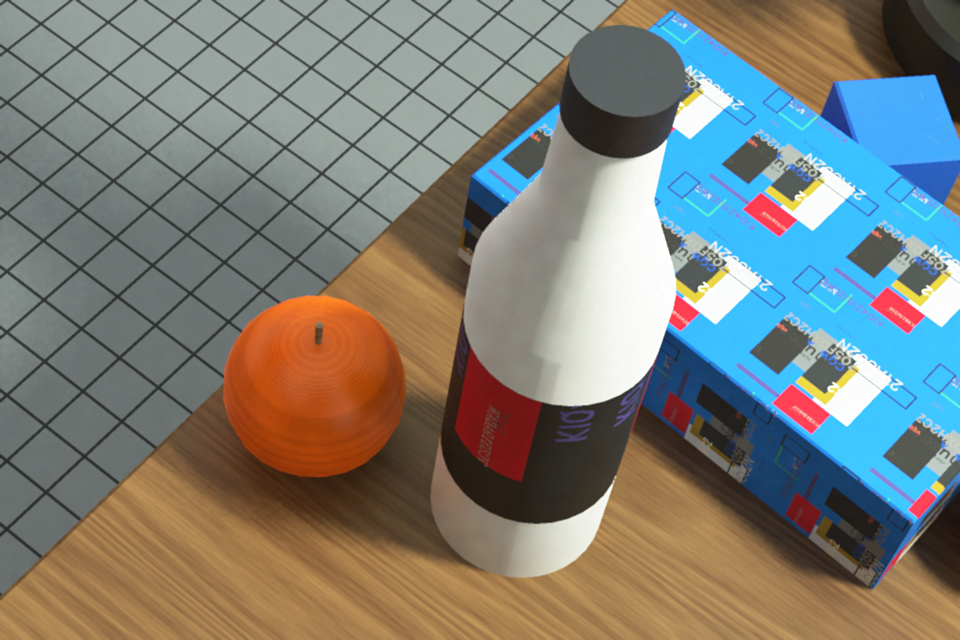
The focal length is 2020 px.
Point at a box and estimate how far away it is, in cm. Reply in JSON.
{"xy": [793, 307], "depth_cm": 69.6}
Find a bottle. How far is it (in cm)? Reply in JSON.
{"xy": [563, 320], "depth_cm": 56.2}
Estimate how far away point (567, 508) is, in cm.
64.7
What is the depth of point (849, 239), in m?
0.715
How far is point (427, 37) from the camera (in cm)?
162.6
